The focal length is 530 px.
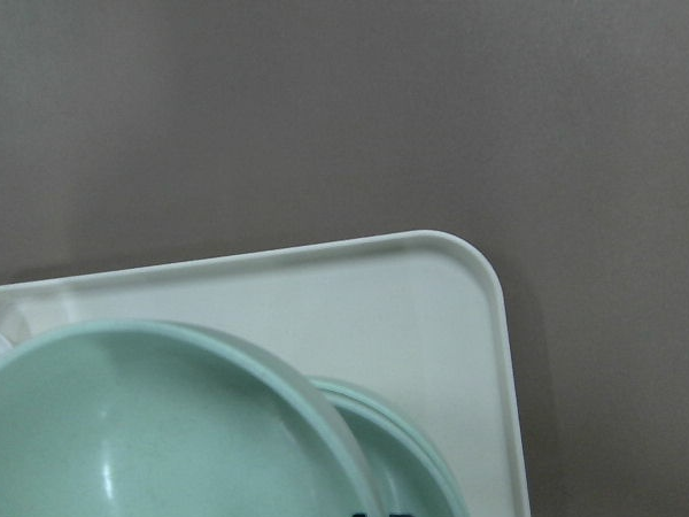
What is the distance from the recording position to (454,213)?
247 mm

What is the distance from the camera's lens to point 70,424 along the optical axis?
192 mm

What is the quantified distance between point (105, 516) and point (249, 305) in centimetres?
11.3

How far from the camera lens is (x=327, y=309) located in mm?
262

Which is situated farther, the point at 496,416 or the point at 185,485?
the point at 496,416

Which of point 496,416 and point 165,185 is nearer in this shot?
point 496,416

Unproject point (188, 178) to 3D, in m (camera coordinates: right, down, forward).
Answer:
(-0.082, -0.042, 0.279)

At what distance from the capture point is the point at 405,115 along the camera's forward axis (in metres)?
0.250

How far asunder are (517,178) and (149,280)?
19.4cm

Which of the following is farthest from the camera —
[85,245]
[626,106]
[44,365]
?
[85,245]

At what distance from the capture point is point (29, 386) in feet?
0.609

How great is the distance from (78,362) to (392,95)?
0.175 metres

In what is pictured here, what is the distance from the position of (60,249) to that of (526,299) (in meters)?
0.252

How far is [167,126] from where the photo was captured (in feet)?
0.920

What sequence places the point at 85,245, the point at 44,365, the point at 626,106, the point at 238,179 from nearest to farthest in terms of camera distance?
1. the point at 44,365
2. the point at 626,106
3. the point at 238,179
4. the point at 85,245

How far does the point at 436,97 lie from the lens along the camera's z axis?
24.7 cm

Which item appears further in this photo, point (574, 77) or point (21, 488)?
point (574, 77)

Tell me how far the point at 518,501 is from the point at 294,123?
8.11 inches

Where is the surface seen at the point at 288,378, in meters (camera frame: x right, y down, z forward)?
(-0.022, 0.047, 0.207)

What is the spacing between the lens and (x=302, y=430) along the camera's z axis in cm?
19.0

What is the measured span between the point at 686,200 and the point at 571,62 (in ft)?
0.250

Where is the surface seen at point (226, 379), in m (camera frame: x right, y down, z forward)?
(-0.043, 0.045, 0.195)

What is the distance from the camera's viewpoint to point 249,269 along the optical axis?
270mm
